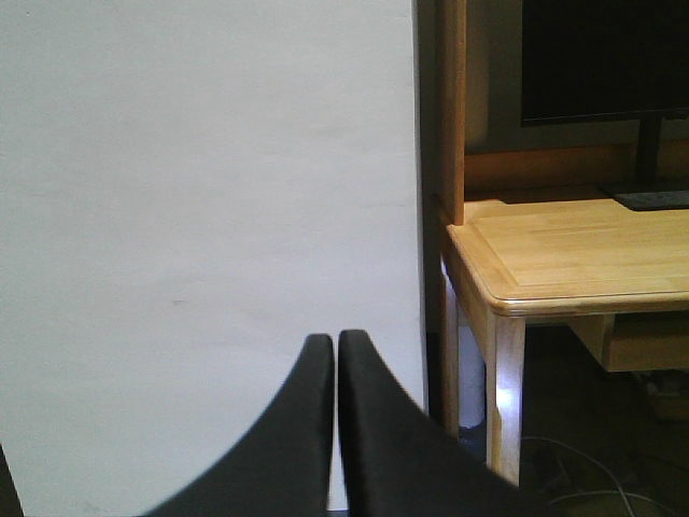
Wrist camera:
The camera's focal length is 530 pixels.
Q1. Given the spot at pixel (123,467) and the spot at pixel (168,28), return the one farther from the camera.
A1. the spot at pixel (123,467)

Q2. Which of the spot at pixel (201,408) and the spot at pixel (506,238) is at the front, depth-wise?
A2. the spot at pixel (506,238)

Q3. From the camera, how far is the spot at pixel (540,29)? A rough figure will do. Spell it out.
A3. eighty-nine centimetres

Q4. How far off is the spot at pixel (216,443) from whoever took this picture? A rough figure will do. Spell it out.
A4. one hundred eight centimetres

